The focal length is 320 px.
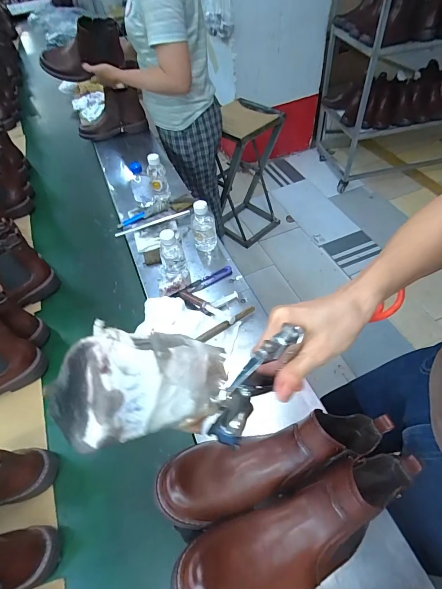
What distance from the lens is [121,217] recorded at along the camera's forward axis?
0.949 m

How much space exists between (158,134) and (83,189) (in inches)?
15.13

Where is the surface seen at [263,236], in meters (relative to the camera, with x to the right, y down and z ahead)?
(0.273, -0.371, 2.017)

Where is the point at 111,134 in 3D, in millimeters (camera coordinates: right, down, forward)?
(-454, -665, 1311)

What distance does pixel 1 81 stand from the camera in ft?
5.487

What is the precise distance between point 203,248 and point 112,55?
0.858 meters

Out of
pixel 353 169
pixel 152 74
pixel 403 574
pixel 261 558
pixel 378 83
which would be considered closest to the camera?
pixel 261 558

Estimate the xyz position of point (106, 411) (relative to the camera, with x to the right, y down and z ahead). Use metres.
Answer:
(-0.075, 0.077, 0.211)

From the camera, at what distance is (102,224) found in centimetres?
100.6

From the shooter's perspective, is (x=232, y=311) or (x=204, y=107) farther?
(x=204, y=107)

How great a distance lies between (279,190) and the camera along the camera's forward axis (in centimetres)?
233.0

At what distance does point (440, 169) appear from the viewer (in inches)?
87.58

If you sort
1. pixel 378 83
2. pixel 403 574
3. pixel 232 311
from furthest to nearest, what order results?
1. pixel 378 83
2. pixel 232 311
3. pixel 403 574

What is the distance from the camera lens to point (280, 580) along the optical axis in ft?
1.075

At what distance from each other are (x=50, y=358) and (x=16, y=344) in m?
0.131

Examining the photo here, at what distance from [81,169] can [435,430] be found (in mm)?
1383

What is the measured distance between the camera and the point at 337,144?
2.559 meters

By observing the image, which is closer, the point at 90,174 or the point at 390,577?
the point at 390,577

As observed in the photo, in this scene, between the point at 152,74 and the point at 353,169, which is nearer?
the point at 152,74

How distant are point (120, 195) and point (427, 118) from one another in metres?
2.016

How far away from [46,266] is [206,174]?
2.787 ft

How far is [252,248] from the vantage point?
1.950 meters

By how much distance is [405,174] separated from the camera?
87.59 inches
